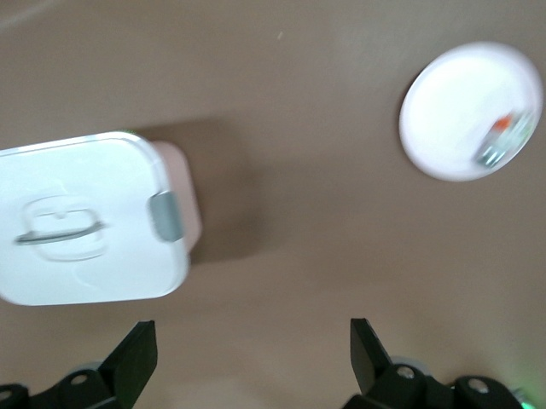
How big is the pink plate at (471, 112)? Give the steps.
Physical size ≈ 18.2 cm
Edge pixels: (426, 66), (514, 155)
Size in pixels = √((514 − 426)² + (155 − 66)²) = 125 px
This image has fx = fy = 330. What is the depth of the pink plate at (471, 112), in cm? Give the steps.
Distance = focal length × physical size ÷ size in pixels = 330 × 18.2 ÷ 125 = 48.0 cm
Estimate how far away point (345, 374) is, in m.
0.646
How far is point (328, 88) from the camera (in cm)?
50.4
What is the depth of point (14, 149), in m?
0.441
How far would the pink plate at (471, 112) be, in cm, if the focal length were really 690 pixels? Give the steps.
Distance = focal length × physical size ÷ size in pixels = 690 × 18.2 ÷ 125 = 100.5 cm
